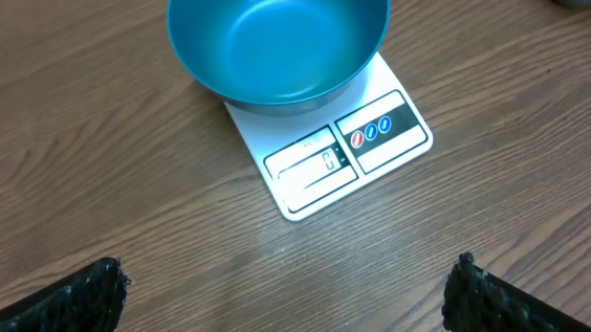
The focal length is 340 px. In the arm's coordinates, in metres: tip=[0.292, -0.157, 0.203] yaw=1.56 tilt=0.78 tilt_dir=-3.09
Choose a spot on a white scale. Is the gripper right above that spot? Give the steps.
White scale: pixel (344, 153)
Where the gripper would land: (304, 273)
Error right in the image ≈ 0.036 m
Error up in the image ≈ 0.101 m
Image right, in the arm's axes = (cos(yaw), sin(yaw)) = (cos(1.56), sin(1.56)) = (0.011, 1.000)
Image up, in the arm's axes = (-sin(yaw), cos(yaw)) = (-1.000, 0.011)
Move = error right · image right + error up · image up = 0.036 · (0.011, 1.000) + 0.101 · (-1.000, 0.011) = (-0.101, 0.037) m
Goal = tip + move = (0.292, -0.157) + (-0.101, 0.037) = (0.191, -0.120) m
Length of the move = √((-0.101)² + 0.037²) = 0.108 m
Lined up (within 0.02 m)? 0.108 ≥ 0.02, so no
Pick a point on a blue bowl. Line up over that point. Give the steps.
Blue bowl: pixel (278, 34)
Where the gripper would land: (304, 273)
Error right in the image ≈ -0.022 m
Error up in the image ≈ 0.211 m
Image right, in the arm's axes = (cos(yaw), sin(yaw)) = (cos(1.56), sin(1.56)) = (0.011, 1.000)
Image up, in the arm's axes = (-sin(yaw), cos(yaw)) = (-1.000, 0.011)
Move = error right · image right + error up · image up = -0.022 · (0.011, 1.000) + 0.211 · (-1.000, 0.011) = (-0.211, -0.020) m
Goal = tip + move = (0.292, -0.157) + (-0.211, -0.020) = (0.081, -0.177) m
Length of the move = √((-0.211)² + (-0.020)²) = 0.212 m
Lined up to begin with (within 0.02 m)? 0.212 ≥ 0.02, so no
